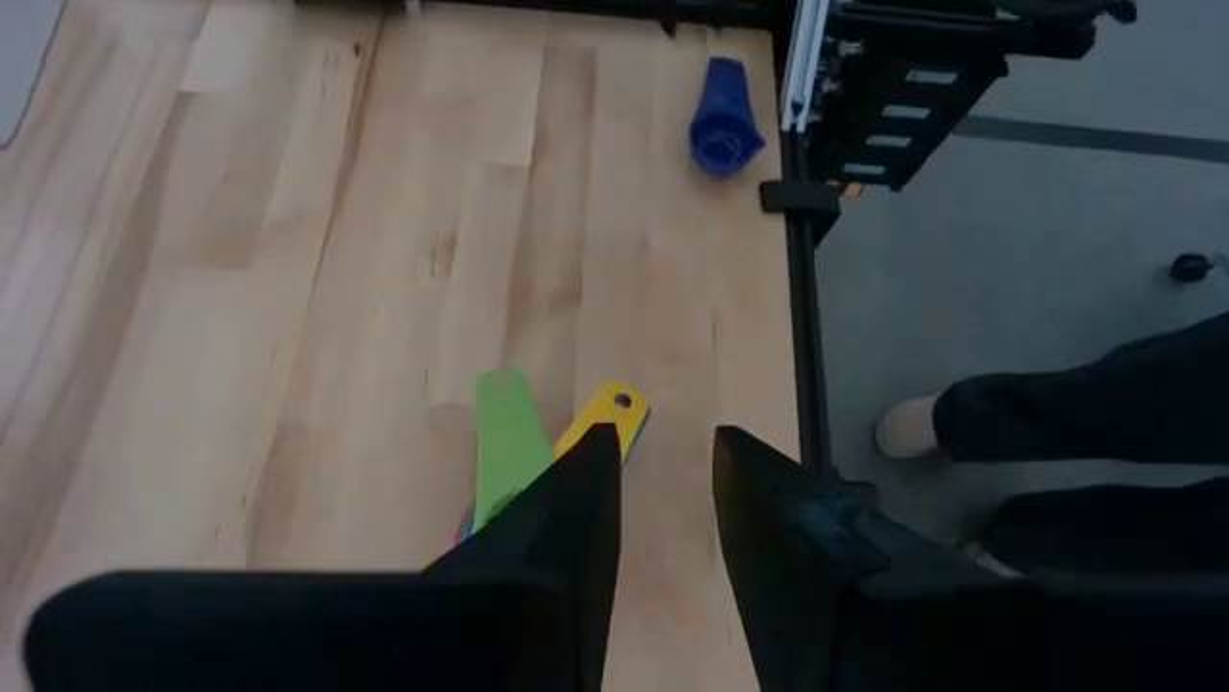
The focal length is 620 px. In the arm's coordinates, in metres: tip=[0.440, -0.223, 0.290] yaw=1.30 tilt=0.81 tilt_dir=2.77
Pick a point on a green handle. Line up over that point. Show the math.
Green handle: at (507, 441)
Spot straight below the gripper: (588, 597)
Error right in the image: about -0.048 m
Error up in the image: about 0.073 m
Image right, in the arm's axes = (cos(yaw), sin(yaw)) = (cos(1.30), sin(1.30)) = (0.267, 0.964)
Image up, in the arm's axes = (-sin(yaw), cos(yaw)) = (-0.964, 0.267)
Move = error right * image right + error up * image up = -0.048 * (0.267, 0.964) + 0.073 * (-0.964, 0.267) = (-0.083, -0.027) m
Target = tip + move = (0.440, -0.223) + (-0.083, -0.027) = (0.357, -0.250) m
Length of the move = sqrt((-0.083)^2 + (-0.027)^2) = 0.087 m
Already lined up (within 0.02 m)? 0.087 >= 0.02, so no
